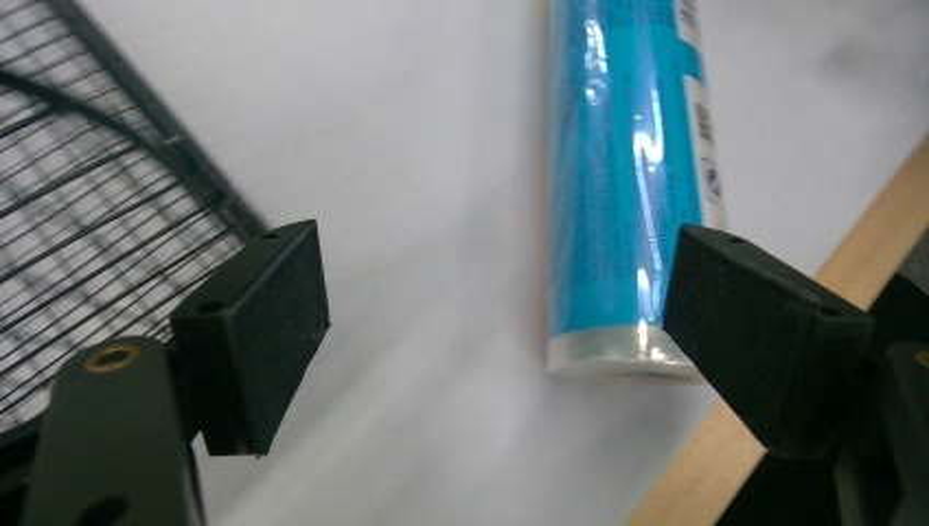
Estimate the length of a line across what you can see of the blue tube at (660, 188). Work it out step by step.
Actual span ~ 5.6 cm
Endpoints: (552, 187), (722, 189)
Apparent span = sqrt((722 - 552)**2 + (189 - 187)**2) = 170 px
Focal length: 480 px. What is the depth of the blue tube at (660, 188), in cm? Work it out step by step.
Depth = focal length * actual span / apparent span = 480 * 5.6 / 170 = 15.8 cm
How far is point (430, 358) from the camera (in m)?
0.184
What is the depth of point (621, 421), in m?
0.180
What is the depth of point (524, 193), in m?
0.207
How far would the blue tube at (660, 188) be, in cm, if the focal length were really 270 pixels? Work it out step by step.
Depth = focal length * actual span / apparent span = 270 * 5.6 / 170 = 8.9 cm
